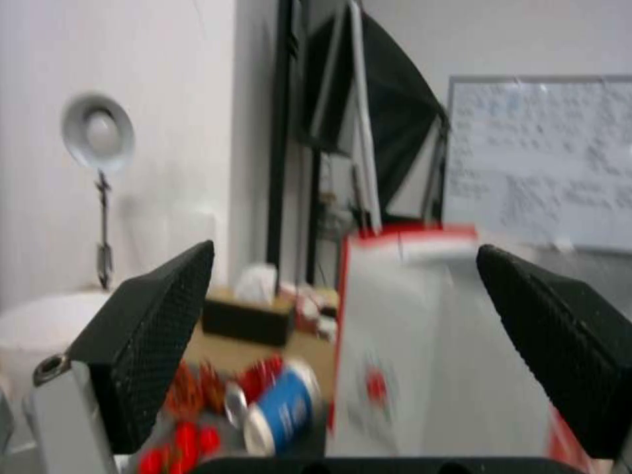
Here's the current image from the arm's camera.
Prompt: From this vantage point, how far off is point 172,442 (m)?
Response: 0.47

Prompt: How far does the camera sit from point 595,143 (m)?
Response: 2.07

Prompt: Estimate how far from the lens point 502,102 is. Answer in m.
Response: 2.20

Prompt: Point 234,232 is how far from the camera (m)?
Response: 0.88

